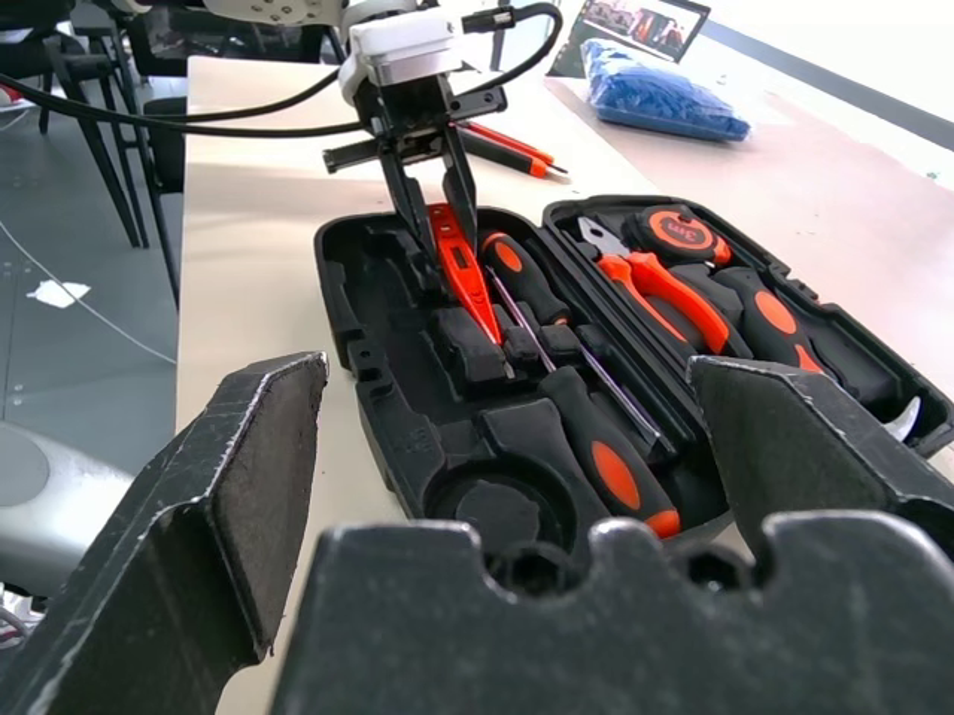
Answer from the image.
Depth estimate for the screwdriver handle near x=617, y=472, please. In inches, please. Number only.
9.4
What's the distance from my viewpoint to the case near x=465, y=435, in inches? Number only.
10.0
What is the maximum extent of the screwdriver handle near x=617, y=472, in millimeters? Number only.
88
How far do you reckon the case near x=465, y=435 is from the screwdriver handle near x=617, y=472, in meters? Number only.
0.065
